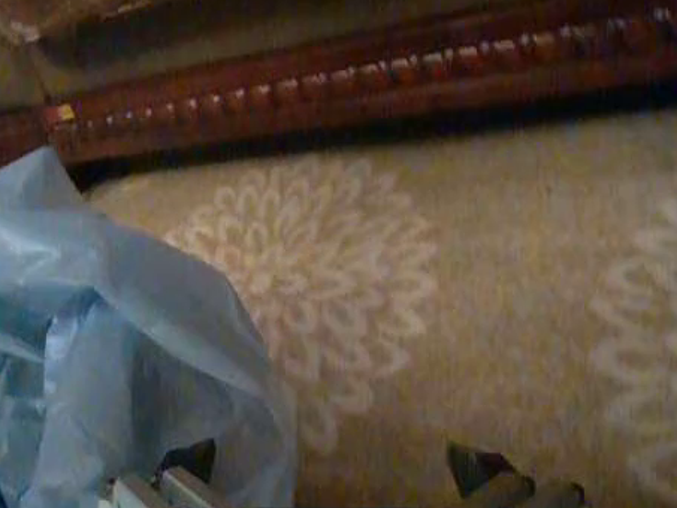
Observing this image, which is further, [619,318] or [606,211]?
[606,211]

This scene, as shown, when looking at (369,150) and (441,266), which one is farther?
(369,150)

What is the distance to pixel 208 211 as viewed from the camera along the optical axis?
0.773 metres

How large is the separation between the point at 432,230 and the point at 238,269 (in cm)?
26.4

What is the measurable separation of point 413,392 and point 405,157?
0.319m

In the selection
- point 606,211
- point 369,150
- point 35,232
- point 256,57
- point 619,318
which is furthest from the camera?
point 369,150

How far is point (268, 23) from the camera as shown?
63.8 centimetres

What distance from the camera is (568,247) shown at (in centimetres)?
55.0

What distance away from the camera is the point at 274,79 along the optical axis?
0.665 m

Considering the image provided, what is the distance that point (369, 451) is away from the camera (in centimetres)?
45.7

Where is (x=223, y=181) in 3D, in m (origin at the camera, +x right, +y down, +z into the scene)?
(-0.196, -0.092, 0.816)

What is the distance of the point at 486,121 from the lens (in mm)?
728

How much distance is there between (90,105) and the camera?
759 mm

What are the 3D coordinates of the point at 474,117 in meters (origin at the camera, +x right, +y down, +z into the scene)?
(0.198, -0.150, 0.742)

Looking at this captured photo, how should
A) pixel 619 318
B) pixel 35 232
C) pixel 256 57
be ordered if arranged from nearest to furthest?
pixel 35 232 → pixel 619 318 → pixel 256 57

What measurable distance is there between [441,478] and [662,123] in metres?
0.458

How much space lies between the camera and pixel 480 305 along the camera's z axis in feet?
1.745

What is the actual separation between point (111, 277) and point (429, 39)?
492mm

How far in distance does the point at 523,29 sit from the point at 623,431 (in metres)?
0.335

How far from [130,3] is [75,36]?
198 millimetres

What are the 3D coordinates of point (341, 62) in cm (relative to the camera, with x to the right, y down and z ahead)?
(0.2, -18.3, 63.5)

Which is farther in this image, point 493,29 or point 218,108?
point 218,108

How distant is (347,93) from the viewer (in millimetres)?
646
